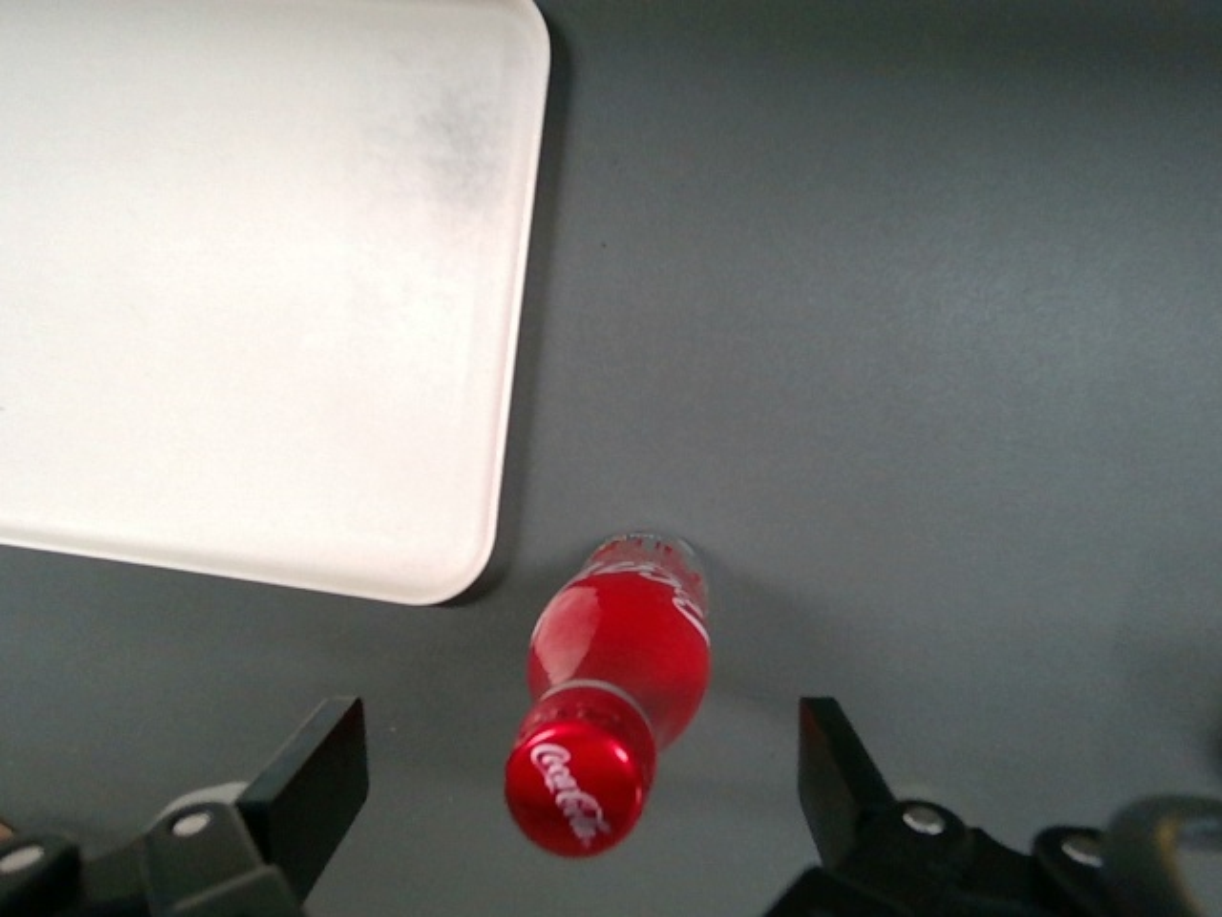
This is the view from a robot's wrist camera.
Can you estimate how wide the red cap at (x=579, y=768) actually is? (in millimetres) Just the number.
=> 26
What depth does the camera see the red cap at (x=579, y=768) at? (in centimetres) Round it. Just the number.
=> 14
